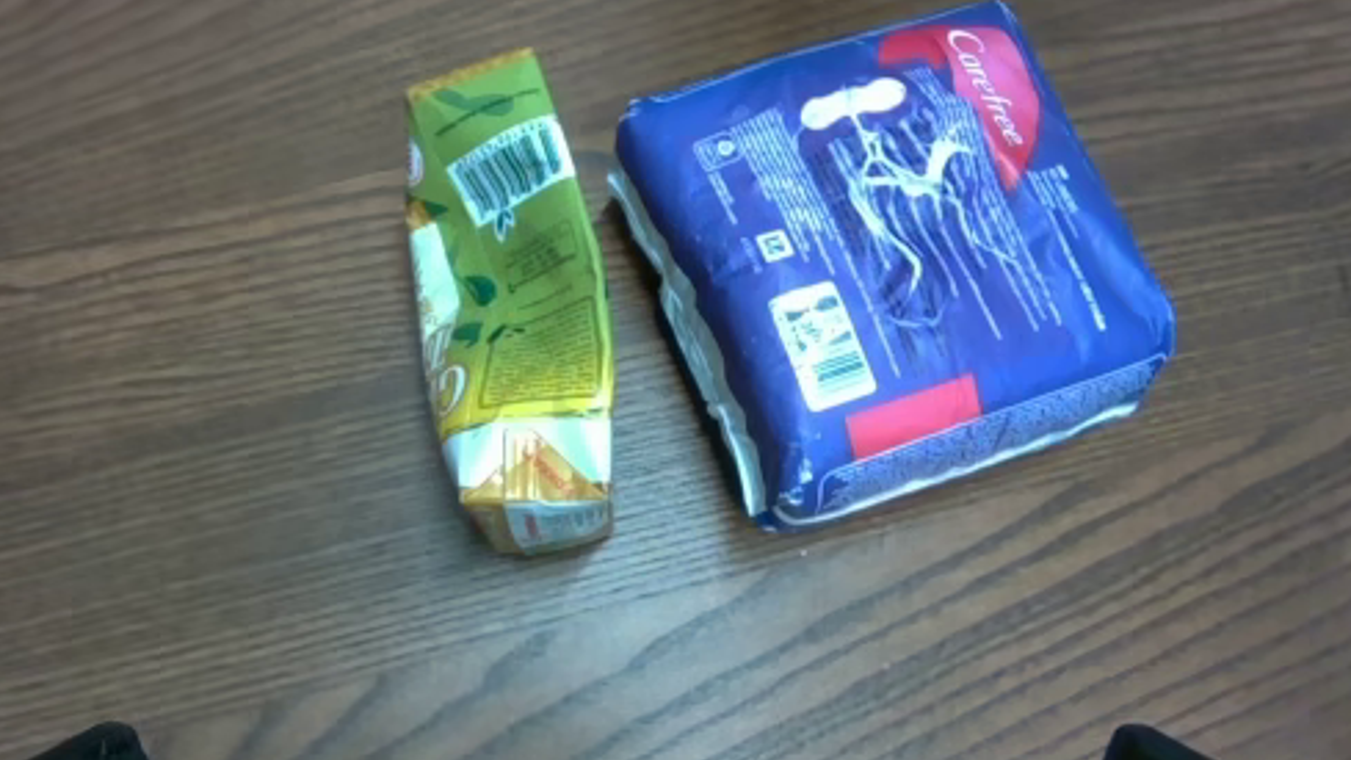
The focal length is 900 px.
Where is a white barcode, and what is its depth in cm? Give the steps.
Pixel: (813, 321)
Endpoints: (800, 289), (844, 400)
Apparent span = √((844 − 800)² + (400 − 289)²) = 119 px
True span ≈ 3.2 cm
Depth = focal length × true span / apparent span = 900 × 3.2 / 119 = 24.2 cm
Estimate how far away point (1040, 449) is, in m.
0.289
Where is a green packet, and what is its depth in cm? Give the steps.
Pixel: (506, 261)
Endpoints: (483, 61), (541, 552)
Apparent span = √((541 − 483)² + (552 − 61)²) = 494 px
True span ≈ 13.7 cm
Depth = focal length × true span / apparent span = 900 × 13.7 / 494 = 25.0 cm
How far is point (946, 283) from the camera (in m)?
0.238
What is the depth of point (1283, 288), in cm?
31.1
